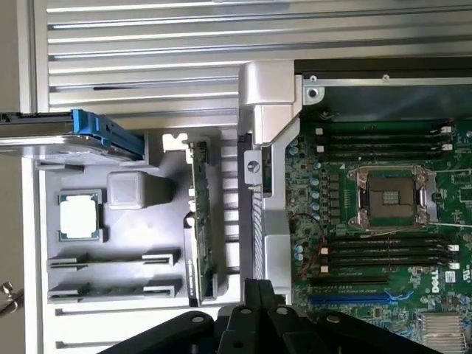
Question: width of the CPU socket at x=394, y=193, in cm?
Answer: 8.5 centimeters.

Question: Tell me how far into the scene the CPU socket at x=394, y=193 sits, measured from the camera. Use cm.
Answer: 34.4 centimeters.

